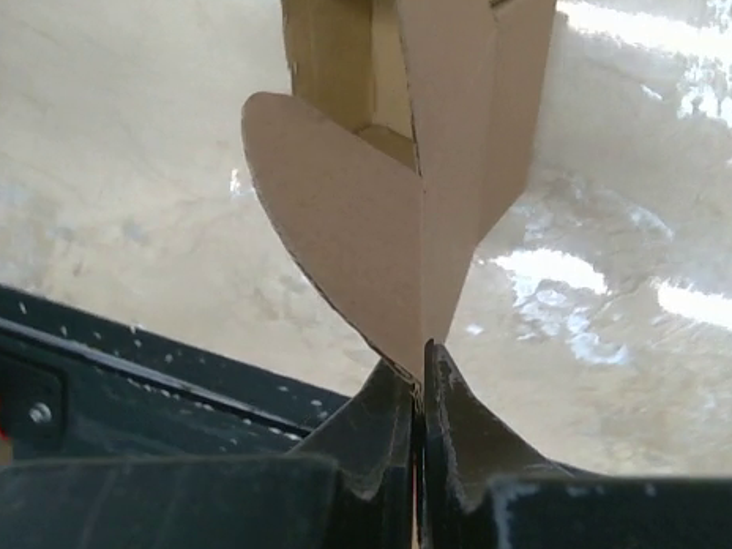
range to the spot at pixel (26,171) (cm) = 45.3
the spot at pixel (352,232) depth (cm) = 11.8
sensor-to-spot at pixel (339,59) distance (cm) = 31.1
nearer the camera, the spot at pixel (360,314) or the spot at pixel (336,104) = spot at pixel (360,314)
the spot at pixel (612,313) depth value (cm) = 34.5
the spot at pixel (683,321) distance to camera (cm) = 33.3
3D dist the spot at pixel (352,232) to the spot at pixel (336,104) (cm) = 21.9
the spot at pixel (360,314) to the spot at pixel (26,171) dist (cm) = 42.2
